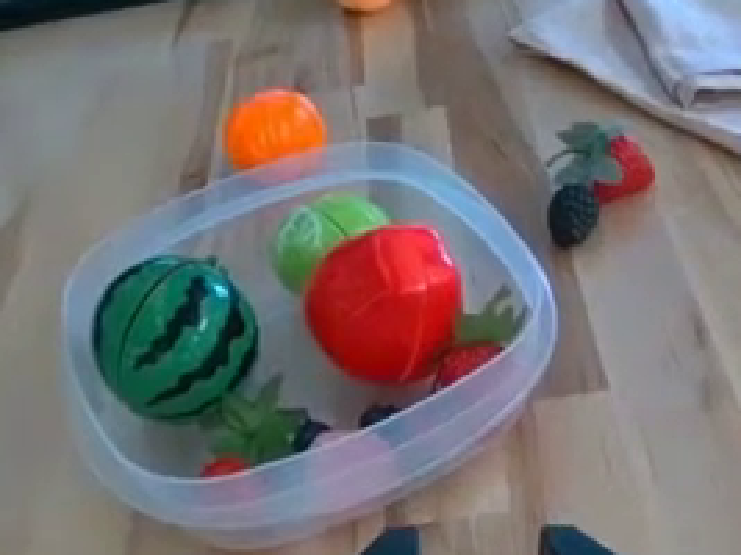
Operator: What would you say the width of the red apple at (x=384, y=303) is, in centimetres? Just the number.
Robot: 5.6
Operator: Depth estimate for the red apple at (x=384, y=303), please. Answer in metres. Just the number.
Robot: 0.305
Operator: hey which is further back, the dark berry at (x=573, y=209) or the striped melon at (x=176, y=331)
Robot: dark berry
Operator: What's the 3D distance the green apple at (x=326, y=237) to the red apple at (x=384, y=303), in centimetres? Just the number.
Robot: 5.9
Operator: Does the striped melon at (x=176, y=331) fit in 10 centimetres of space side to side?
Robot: Yes.
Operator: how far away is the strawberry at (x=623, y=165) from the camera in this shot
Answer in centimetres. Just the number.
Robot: 39.4
